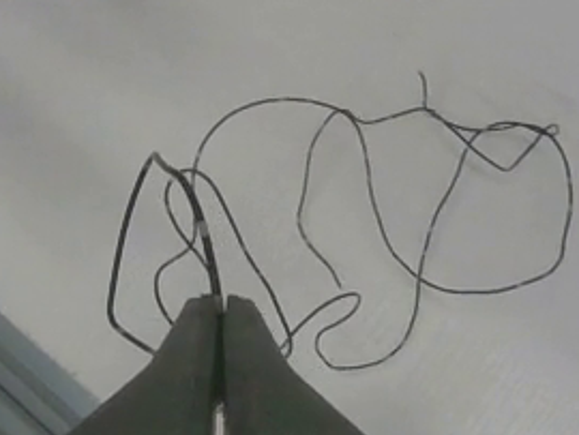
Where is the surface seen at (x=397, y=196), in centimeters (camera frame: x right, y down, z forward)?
(5.9, -1.2, 46.7)

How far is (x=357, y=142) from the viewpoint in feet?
1.564

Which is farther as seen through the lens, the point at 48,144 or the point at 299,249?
the point at 48,144

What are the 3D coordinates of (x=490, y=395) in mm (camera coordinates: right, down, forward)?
(102, 91, 438)

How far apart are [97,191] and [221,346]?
0.393m

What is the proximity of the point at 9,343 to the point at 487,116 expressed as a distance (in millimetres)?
302

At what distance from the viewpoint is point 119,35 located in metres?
0.513

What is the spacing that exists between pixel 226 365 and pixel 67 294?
394 millimetres

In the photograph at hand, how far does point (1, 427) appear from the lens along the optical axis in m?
0.469

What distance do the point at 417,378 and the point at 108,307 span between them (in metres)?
0.177

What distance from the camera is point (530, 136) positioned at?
1.524 ft

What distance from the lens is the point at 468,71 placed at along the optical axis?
1.567ft

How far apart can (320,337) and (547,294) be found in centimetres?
12.0

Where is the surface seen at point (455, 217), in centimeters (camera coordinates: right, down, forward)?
(8.9, 0.0, 46.0)

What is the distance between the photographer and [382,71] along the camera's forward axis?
1.588 feet

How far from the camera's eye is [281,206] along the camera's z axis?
47.5cm

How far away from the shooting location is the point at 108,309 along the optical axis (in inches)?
18.73

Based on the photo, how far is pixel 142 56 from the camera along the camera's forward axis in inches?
19.99

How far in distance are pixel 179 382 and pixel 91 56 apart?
0.444 metres
